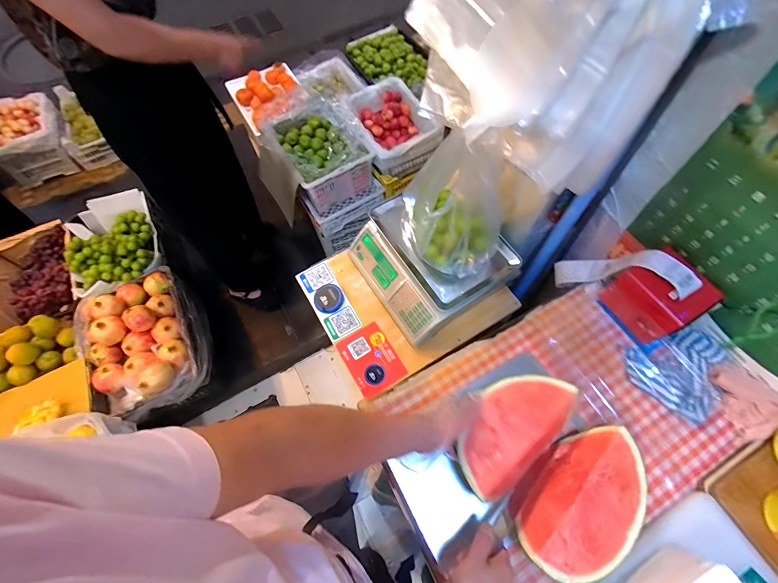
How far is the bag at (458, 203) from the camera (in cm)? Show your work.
Endpoints: (457, 129), (457, 277)
Actual span ≈ 28.1 cm
Span in the image = 277 − 129 = 148 px
Focal length ≈ 360 px
Distance from the camera = focal length × actual span ÷ span in the image = 360 × 28.1 ÷ 148 = 68.4 cm
